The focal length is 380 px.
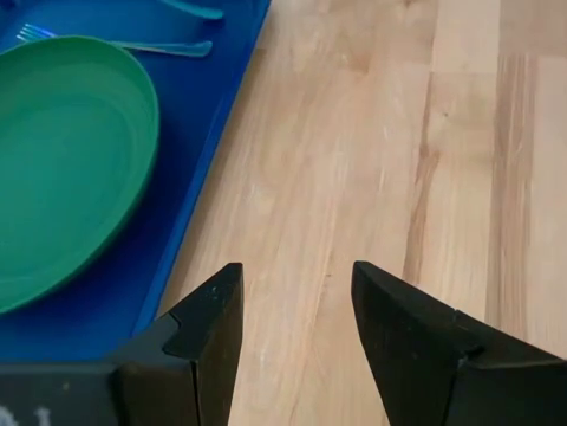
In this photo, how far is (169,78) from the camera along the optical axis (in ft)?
1.16

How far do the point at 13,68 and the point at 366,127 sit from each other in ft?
1.06

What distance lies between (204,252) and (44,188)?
0.16 meters

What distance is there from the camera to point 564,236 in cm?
23.8

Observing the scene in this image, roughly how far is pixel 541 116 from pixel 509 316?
0.15 metres

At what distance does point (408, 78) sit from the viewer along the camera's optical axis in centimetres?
31.0

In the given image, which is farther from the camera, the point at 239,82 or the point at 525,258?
the point at 239,82

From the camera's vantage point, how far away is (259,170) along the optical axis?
0.29 metres

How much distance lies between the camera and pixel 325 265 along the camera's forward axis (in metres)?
0.25

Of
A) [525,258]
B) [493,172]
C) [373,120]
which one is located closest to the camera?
[525,258]

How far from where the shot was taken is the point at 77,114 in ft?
1.11

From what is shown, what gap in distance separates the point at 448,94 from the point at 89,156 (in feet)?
0.97

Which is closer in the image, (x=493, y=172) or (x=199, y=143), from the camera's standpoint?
(x=493, y=172)

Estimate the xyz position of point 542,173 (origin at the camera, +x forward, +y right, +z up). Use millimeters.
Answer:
(257, 169, 26)

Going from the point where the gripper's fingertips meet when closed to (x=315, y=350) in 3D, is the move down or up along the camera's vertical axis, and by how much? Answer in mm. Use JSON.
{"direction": "down", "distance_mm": 63}

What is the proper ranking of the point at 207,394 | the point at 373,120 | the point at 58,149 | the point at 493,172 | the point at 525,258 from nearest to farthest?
the point at 207,394, the point at 525,258, the point at 493,172, the point at 373,120, the point at 58,149

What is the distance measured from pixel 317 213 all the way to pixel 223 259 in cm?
7.3

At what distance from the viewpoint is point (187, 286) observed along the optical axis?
26.2 cm

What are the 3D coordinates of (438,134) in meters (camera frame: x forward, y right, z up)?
(0.283, 0.112, 0.057)

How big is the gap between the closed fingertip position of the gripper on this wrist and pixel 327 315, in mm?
138

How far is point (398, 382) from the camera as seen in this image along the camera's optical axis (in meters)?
0.08

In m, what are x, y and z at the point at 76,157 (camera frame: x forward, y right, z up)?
(0.319, -0.179, 0.047)

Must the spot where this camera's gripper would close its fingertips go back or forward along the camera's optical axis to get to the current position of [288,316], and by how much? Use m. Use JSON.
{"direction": "forward", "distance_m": 0.132}

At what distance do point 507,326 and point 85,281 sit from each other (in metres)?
0.28

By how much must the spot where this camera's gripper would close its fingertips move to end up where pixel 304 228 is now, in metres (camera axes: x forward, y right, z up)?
(0.157, 0.010, 0.009)

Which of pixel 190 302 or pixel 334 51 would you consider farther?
pixel 334 51

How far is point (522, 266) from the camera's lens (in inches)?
9.20
